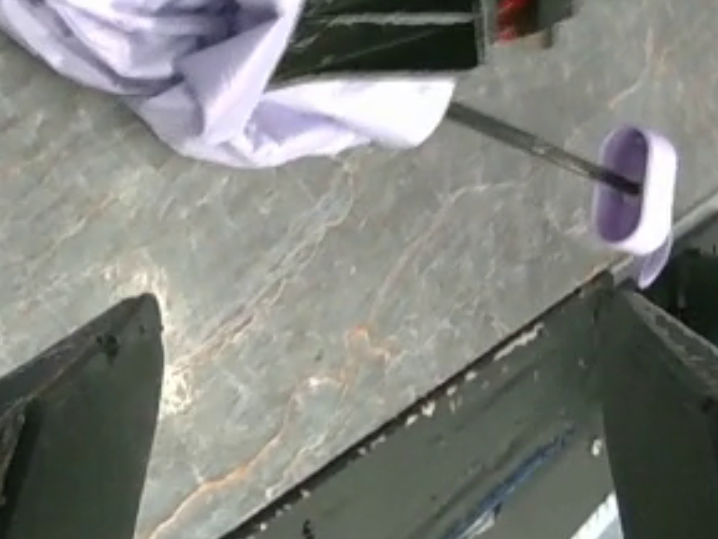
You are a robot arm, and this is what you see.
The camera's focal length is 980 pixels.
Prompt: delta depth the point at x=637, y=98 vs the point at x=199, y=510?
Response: I'd say 22.9 cm.

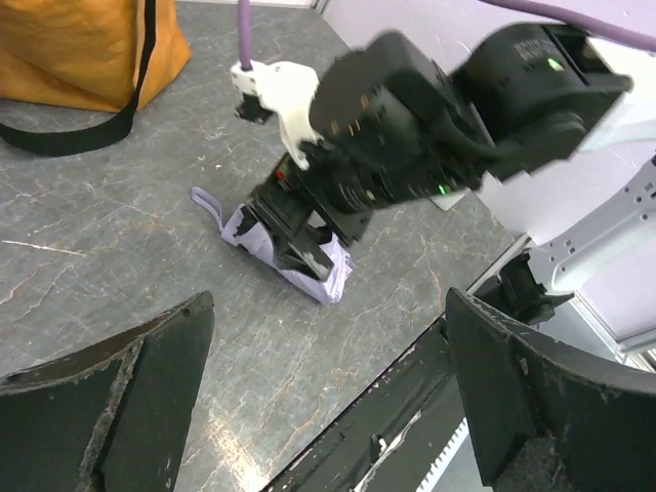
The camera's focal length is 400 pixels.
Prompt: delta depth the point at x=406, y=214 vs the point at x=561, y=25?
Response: I'd say 44.7 cm.

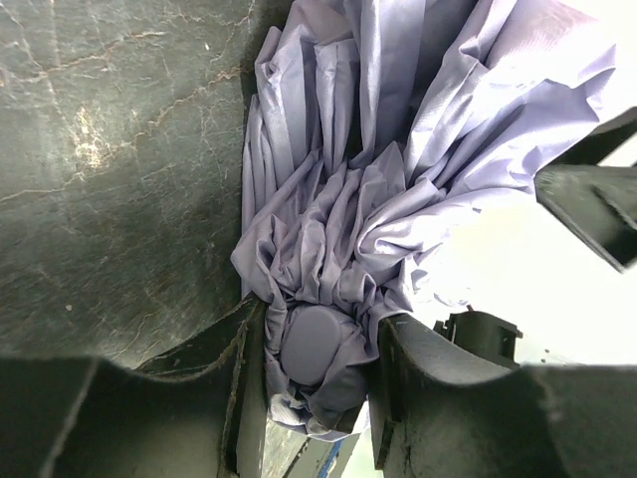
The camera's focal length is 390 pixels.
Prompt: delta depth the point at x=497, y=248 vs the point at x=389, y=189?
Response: I'd say 61.9 cm.

